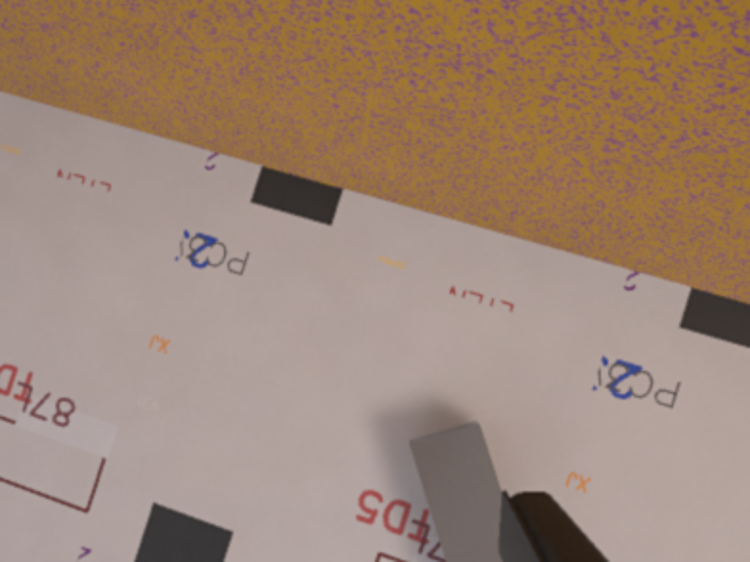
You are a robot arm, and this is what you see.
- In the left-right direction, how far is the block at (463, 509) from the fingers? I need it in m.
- right 0.074 m
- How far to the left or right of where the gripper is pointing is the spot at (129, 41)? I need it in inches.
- left 1.6 in
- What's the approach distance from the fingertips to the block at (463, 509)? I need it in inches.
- approx. 6.8 in
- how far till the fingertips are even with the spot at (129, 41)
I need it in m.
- approx. 0.154 m
